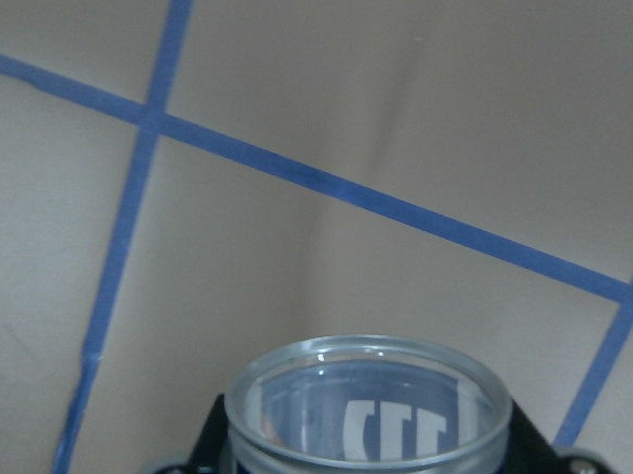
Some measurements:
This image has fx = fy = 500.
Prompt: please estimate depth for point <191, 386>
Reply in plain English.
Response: Point <191, 386> sits 26 cm from the camera.

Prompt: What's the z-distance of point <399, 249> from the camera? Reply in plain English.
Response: Point <399, 249> sits 24 cm from the camera.

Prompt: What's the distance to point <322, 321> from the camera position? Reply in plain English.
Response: The distance from the camera to point <322, 321> is 25 cm.

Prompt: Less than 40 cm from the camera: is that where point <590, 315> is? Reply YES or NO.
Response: YES

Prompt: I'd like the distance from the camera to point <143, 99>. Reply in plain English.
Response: Point <143, 99> appears at a camera distance of 23 cm.

